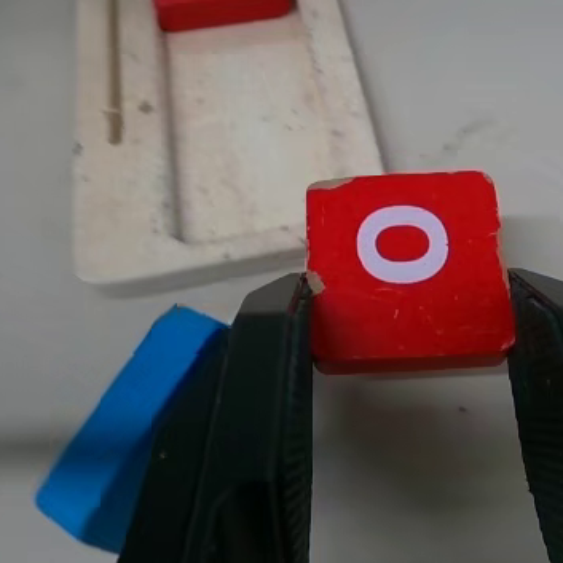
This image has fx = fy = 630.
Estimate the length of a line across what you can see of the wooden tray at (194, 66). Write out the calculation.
Actual size ≈ 6.4 cm
Edges: (78, 66), (354, 66)
Apparent size = 354 - 78 = 276 px
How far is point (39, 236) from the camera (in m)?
0.126
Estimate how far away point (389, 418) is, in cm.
10.6
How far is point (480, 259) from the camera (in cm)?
9.6
